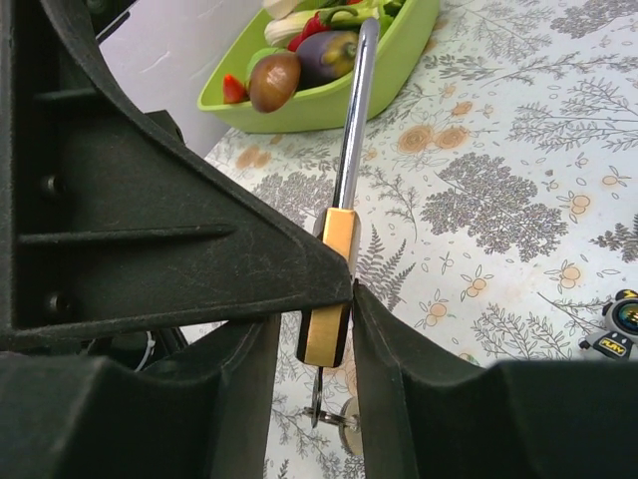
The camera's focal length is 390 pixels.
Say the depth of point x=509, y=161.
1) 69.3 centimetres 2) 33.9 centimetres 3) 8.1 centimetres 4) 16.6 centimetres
2) 33.9 centimetres

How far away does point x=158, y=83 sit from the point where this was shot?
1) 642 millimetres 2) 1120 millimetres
1) 642 millimetres

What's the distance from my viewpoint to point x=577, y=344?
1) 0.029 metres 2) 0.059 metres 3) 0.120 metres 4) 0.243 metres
4) 0.243 metres

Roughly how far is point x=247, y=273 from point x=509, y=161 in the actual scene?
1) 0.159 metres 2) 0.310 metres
2) 0.310 metres

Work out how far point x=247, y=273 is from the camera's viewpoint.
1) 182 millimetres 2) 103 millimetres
2) 103 millimetres

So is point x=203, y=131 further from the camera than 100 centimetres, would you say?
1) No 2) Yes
1) No

